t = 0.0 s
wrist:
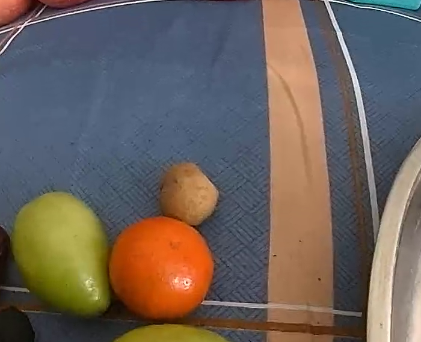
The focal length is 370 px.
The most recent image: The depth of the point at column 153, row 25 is 23.6 cm.
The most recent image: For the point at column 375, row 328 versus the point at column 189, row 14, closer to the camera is the point at column 375, row 328.
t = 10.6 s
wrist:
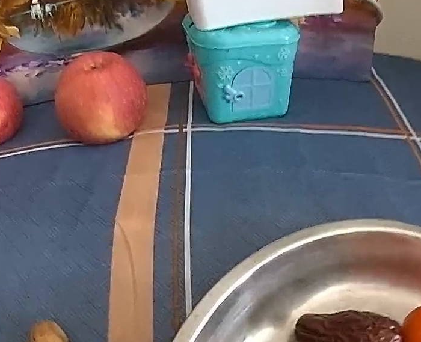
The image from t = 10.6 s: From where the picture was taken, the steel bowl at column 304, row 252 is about 18.4 cm away.
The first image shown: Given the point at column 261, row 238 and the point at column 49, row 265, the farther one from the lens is the point at column 261, row 238.
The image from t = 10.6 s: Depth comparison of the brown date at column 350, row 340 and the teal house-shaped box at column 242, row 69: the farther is the teal house-shaped box.
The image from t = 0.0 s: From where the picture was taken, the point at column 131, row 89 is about 19.7 cm away.
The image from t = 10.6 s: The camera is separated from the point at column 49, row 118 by 34.2 cm.
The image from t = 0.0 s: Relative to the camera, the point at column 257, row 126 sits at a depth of 17.2 cm.
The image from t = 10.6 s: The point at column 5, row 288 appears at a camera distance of 20.3 cm.
